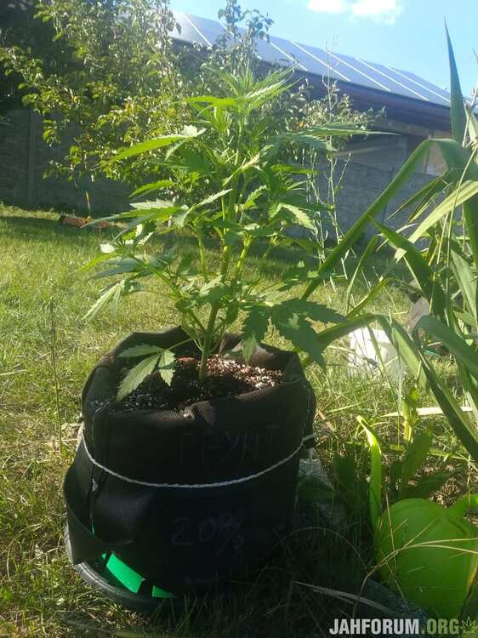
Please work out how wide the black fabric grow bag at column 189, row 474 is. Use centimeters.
31.2 cm
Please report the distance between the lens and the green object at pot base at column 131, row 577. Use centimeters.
102.6 cm
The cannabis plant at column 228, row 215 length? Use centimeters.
39.8 cm
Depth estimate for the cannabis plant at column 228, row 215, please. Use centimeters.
103.4 cm
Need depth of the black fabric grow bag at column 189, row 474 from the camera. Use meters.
0.971 m
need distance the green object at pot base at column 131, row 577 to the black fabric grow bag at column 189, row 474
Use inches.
6.7 in
